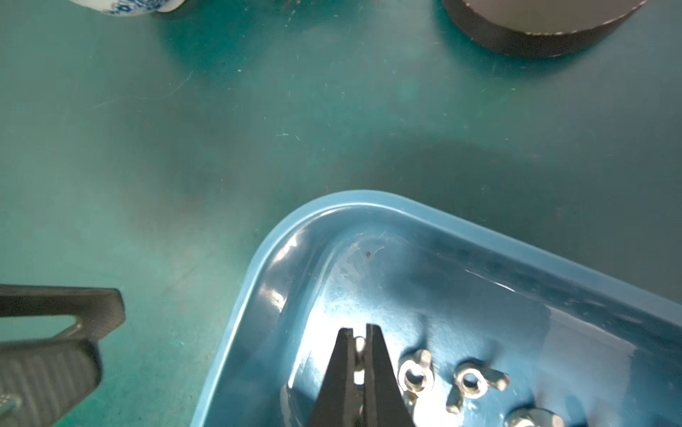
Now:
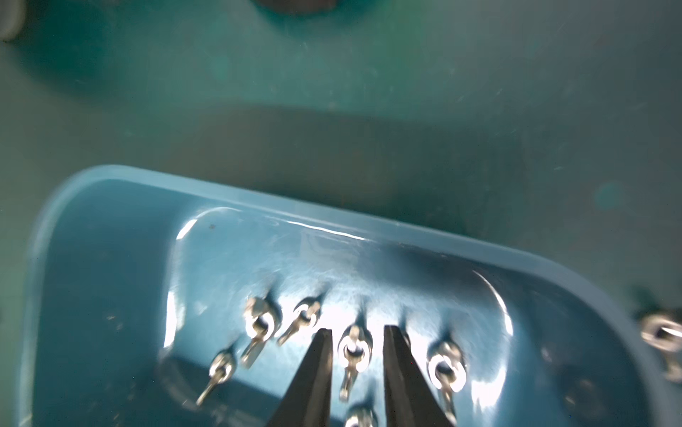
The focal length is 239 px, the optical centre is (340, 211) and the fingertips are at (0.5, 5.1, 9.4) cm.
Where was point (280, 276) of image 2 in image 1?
[442, 327]
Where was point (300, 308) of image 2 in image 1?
[466, 372]
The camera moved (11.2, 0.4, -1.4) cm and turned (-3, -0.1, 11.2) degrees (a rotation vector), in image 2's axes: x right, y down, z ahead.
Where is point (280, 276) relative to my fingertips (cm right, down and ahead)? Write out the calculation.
Same point in image 1: (442, 327)
Lens distortion: small
With the camera's turn undone = (442, 327) rotated by (3, 0.1, -11.2) degrees = (459, 291)
Parallax in x = 459 − 280 = 179 px
Pixels from centre = 459 − 340 = 119 px
Depth = (focal length × move right − pixels from centre × move ahead) ÷ parallax = (239 × 11.2 − 119 × (-1.4)) ÷ 179 = (2676.8 − (-166.6)) ÷ 179 = 2843.4 ÷ 179 = 15.9 cm
Right of the camera ≈ -4.0 cm
Down from the camera ≈ 4.0 cm
Offset = (right, down, depth) − fingertips = (-4.0, 4.0, 15.9) − (0.5, 5.1, 9.4) = (-4.5, -1.1, 6.5) cm
Between the fingers? no
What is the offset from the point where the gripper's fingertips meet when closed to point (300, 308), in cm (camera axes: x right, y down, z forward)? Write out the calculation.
Same point in image 1: (466, 372)
Lens distortion: small
With the camera's turn undone = (466, 372) rotated by (3, 0.1, -11.2) degrees = (490, 328)
Parallax in x = 490 − 300 = 190 px
Pixels from centre = 490 − 340 = 150 px
Depth = (focal length × move right − pixels from centre × move ahead) ÷ parallax = (239 × 11.2 − 150 × (-1.4)) ÷ 190 = (2676.8 − (-210)) ÷ 190 = 2886.8 ÷ 190 = 15.2 cm
Right of the camera ≈ -2.6 cm
Down from the camera ≈ 5.7 cm
Offset = (right, down, depth) − fingertips = (-2.6, 5.7, 15.2) − (0.5, 5.1, 9.4) = (-3.1, 0.6, 5.8) cm
Between the fingers? no
